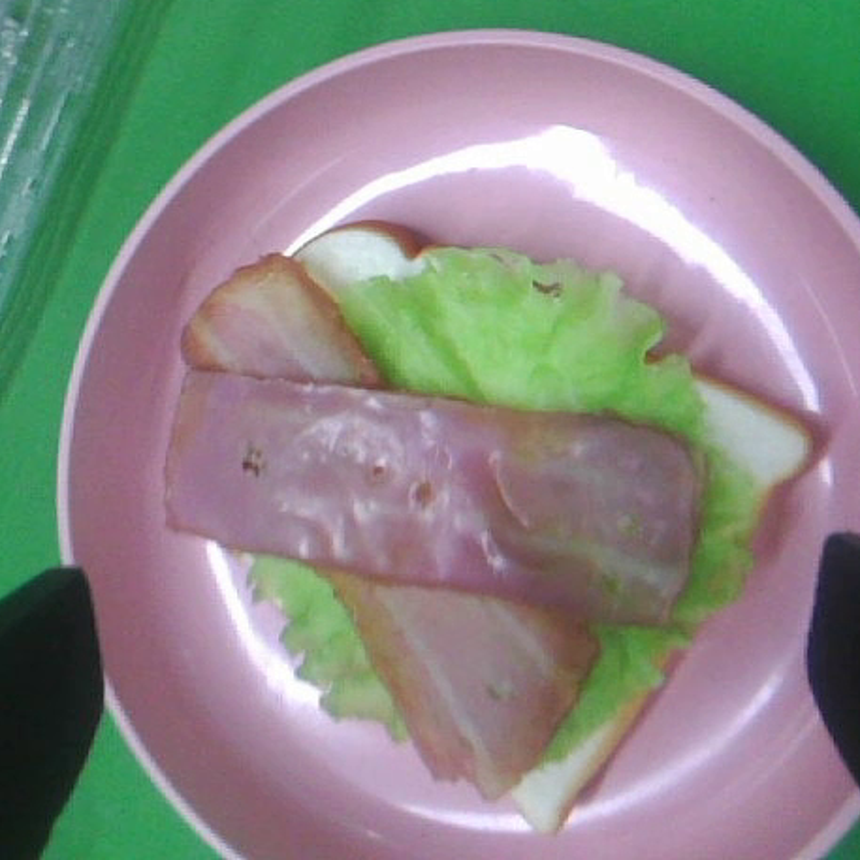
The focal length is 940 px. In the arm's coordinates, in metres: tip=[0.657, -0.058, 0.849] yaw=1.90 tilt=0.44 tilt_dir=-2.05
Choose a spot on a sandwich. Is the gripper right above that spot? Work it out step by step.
Sandwich: at (456, 524)
Where the gripper would land: (550, 506)
Error right in the picture ≈ -0.020 m
Error up in the picture ≈ -0.005 m
Picture right, in the arm's axes = (cos(yaw), sin(yaw)) = (cos(1.90), sin(1.90)) = (-0.323, 0.946)
Picture up, in the arm's axes = (-sin(yaw), cos(yaw)) = (-0.946, -0.323)
Move = error right * picture right + error up * picture up = -0.020 * (-0.323, 0.946) + (-0.005) * (-0.946, -0.323) = (0.011, -0.017) m
Target = tip + move = (0.657, -0.058) + (0.011, -0.017) = (0.668, -0.075) m
Length of the move = sqrt(0.011^2 + (-0.017)^2) = 0.02025 m
Lined up (within 0.02 m)? 0.02025 >= 0.02, so no
